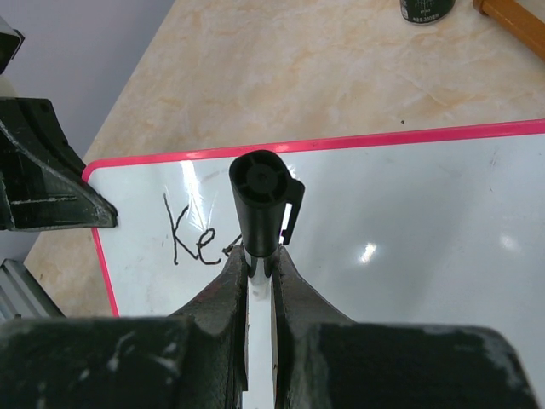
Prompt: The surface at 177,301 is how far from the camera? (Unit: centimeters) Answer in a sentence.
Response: The camera sees the surface at 177,301 at a depth of 24.5 centimeters.

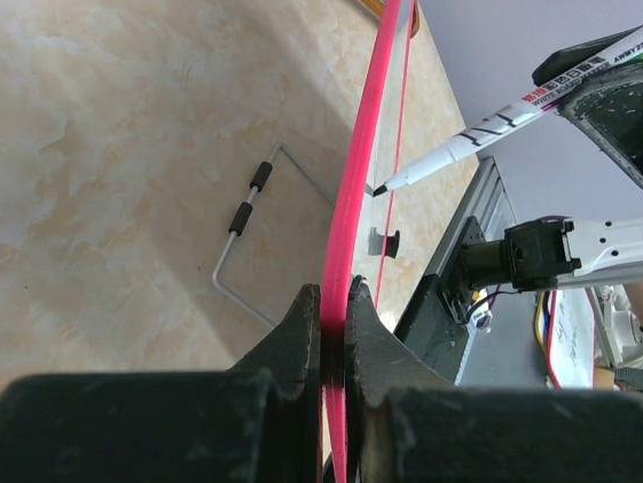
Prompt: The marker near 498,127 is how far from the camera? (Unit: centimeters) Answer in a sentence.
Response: The camera sees the marker near 498,127 at a depth of 17.6 centimeters.

